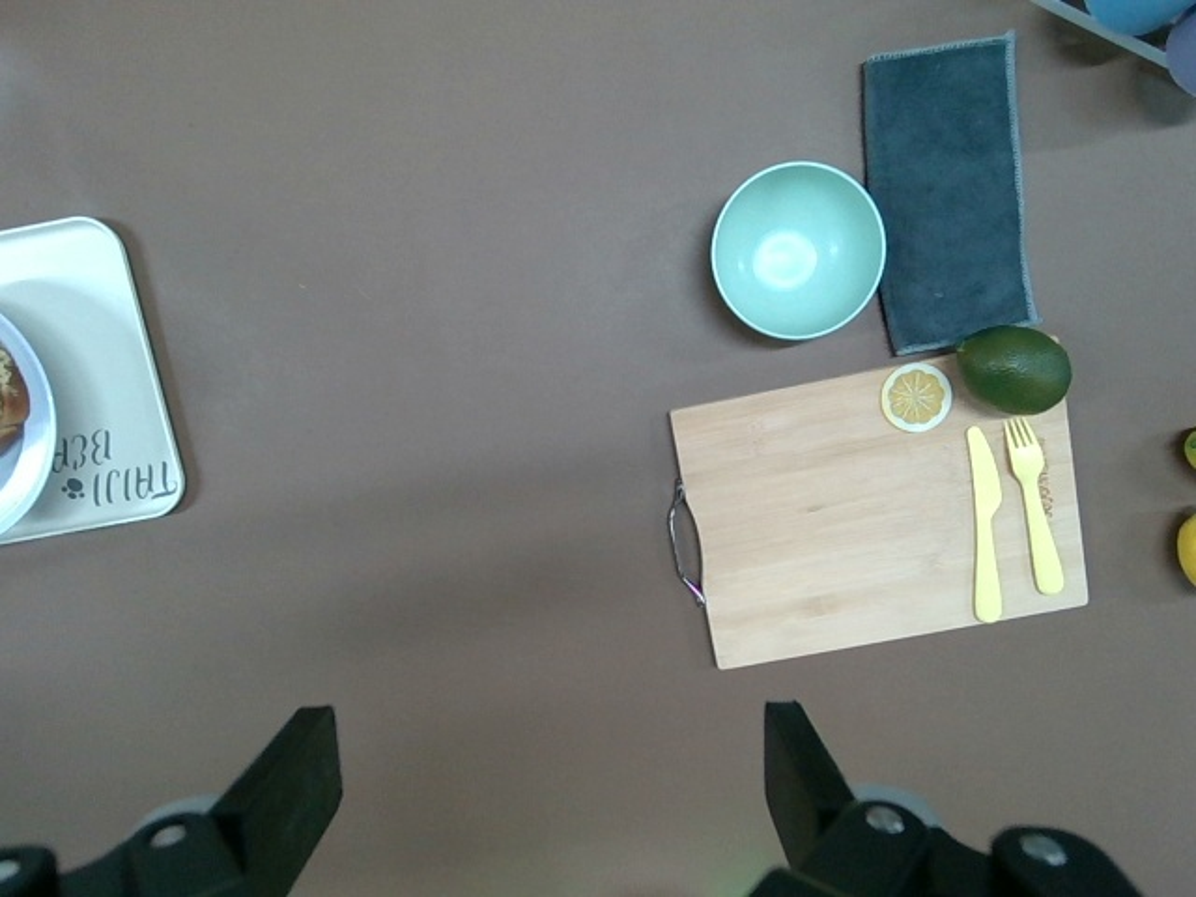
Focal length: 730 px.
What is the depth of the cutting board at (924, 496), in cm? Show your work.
Real span: about 32.3 cm
Edges: (700, 536), (1073, 471)
Span in the image = sqrt((1073 - 700)^2 + (536 - 471)^2) = 379 px
Depth = focal length * real span / span in the image = 730 * 32.3 / 379 = 62.2 cm
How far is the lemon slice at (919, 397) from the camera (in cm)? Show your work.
Real span: about 5.8 cm
Edges: (882, 390), (950, 404)
Span in the image = sqrt((950 - 882)^2 + (404 - 390)^2) = 69 px
Depth = focal length * real span / span in the image = 730 * 5.8 / 69 = 61.4 cm
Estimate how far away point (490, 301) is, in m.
0.616
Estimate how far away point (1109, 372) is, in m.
0.607
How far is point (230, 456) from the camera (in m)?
0.642
